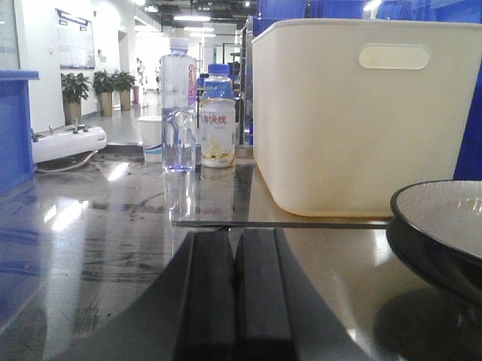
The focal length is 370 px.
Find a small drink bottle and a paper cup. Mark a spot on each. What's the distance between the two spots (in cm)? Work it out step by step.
Small drink bottle: at (217, 121), depth ≈ 64.5 cm
Paper cup: at (152, 138), depth ≈ 68.7 cm
Offset across the image ≈ 12.5 cm
Depth offset = 68.7 − 64.5 = 4.2 cm
Distance = √(offset across the image² + depth offset²) = √(12.5² + 4.2²) = 13.2 cm
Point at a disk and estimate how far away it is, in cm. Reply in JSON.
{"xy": [444, 218], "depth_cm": 30.9}
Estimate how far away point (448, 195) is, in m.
0.337
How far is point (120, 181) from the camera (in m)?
0.580
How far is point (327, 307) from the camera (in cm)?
7.6
